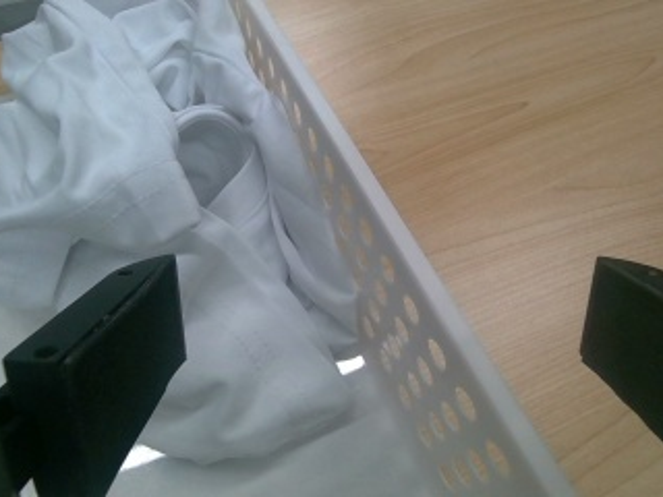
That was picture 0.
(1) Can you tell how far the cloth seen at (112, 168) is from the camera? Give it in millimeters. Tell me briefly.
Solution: It's 134 mm away.
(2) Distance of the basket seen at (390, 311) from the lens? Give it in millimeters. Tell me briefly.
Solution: I'd say 141 mm.
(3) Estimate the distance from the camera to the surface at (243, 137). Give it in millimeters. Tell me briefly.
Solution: Looks like 178 mm.
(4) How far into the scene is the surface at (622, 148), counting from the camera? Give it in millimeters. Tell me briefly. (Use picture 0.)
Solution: It's 237 mm away.
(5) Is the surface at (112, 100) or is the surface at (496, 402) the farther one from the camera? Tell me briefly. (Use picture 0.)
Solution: Probably the surface at (112, 100).
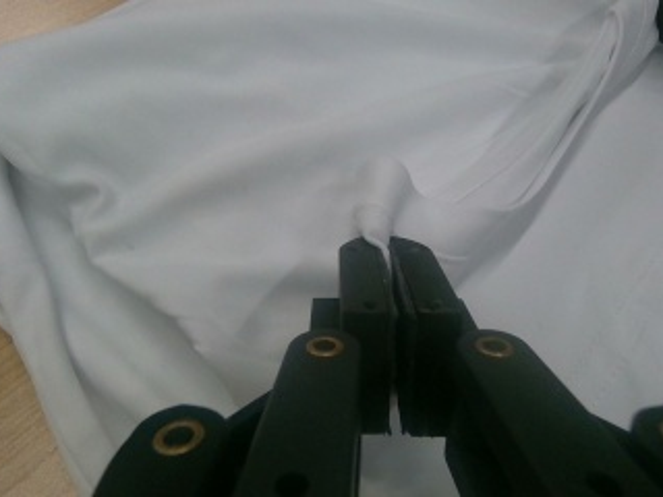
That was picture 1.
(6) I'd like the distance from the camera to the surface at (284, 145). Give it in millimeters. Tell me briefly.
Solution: The depth is 127 mm.
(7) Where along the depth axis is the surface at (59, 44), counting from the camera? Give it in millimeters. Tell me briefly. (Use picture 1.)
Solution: Looks like 123 mm.
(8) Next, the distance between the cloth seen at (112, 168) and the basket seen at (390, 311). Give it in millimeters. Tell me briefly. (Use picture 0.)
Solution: Just about 94 mm.
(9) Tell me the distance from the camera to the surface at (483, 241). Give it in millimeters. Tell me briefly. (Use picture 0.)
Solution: About 208 mm.
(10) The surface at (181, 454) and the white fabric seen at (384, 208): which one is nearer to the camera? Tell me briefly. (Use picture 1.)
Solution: The surface at (181, 454).
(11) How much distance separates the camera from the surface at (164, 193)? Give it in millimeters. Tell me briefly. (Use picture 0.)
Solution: I'd estimate 136 mm.
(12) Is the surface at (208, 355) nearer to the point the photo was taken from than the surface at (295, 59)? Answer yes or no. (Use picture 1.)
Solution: yes
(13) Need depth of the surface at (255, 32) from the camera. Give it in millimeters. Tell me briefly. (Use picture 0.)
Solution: I'd say 180 mm.
